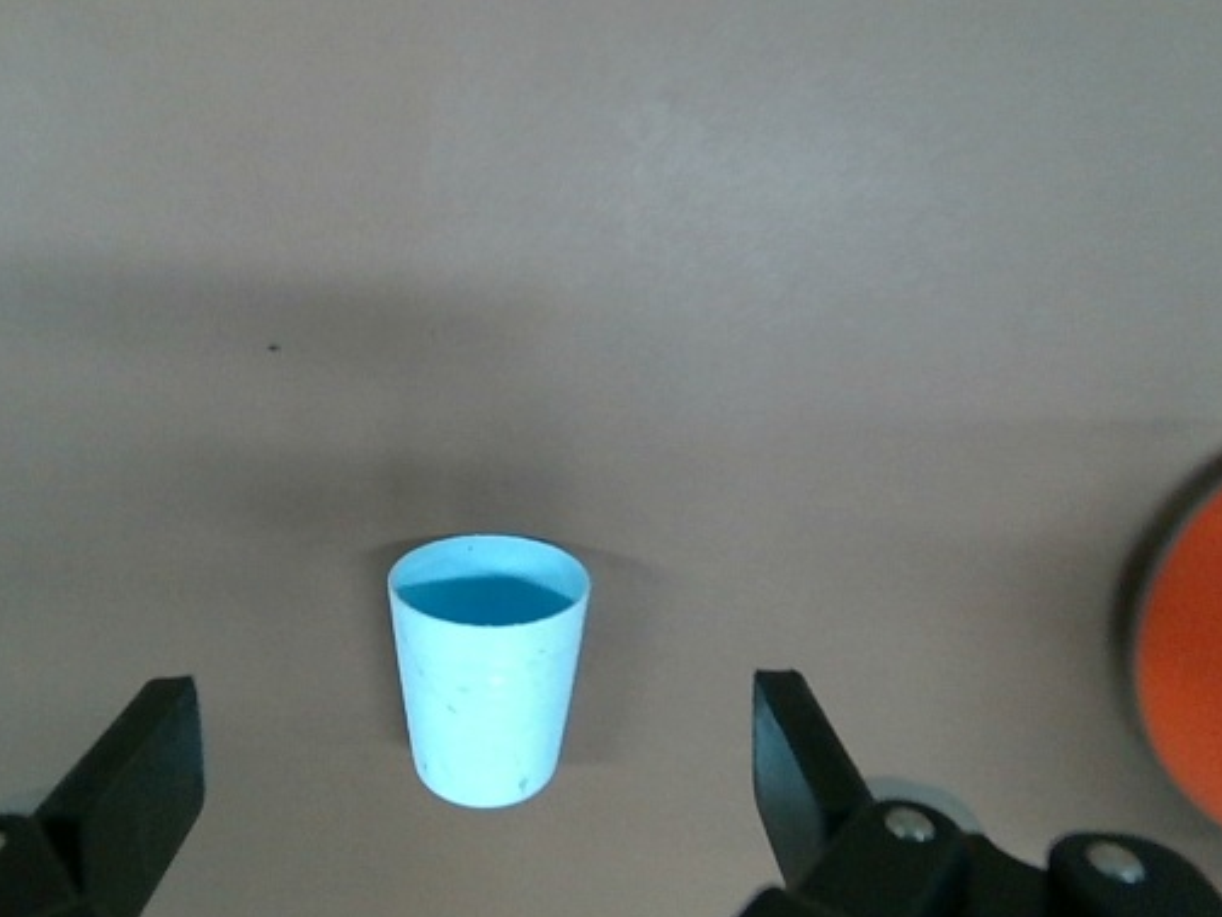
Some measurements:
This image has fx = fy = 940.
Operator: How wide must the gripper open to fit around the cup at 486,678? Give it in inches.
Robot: 2.5 inches
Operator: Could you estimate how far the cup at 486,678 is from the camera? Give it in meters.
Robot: 0.321 meters
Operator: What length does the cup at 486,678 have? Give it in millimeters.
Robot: 100 millimeters
